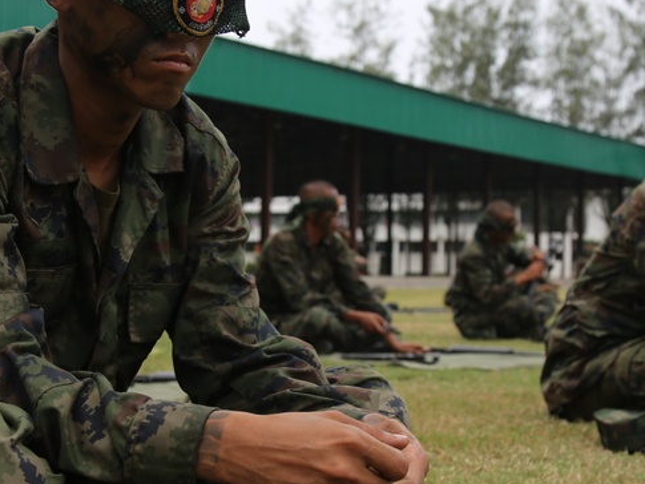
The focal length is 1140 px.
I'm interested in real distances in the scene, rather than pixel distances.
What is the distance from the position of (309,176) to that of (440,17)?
41.8ft

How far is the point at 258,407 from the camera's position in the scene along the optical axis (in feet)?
8.35

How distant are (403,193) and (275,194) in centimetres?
478

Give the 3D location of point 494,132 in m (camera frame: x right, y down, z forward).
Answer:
(4.33, -2.76, 29.05)

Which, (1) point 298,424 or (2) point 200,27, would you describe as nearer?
(1) point 298,424

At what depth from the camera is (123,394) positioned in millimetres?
2017

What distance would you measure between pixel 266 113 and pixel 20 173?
21.5m

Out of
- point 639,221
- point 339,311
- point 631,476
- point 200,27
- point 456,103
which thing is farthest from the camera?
point 456,103

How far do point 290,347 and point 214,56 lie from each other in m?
18.2

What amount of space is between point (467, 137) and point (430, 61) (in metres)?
18.1

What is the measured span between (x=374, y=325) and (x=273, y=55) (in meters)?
13.3

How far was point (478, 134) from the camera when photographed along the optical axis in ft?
93.4

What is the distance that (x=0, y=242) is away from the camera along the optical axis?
2.12m

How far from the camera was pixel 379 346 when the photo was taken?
374 inches

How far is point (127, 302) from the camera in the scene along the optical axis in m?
2.57

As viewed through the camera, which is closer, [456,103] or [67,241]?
[67,241]

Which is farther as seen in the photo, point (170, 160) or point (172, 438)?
point (170, 160)

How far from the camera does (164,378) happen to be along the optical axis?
7.24 metres

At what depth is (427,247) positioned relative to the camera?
29.5 metres

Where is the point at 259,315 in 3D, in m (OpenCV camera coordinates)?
(-0.15, 0.18, 2.72)

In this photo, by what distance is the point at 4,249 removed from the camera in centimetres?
213

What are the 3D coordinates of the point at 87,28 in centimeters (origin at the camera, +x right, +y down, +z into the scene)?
(-48, -43, 234)

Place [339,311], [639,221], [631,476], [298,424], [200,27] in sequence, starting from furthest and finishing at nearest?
[339,311] → [639,221] → [631,476] → [200,27] → [298,424]
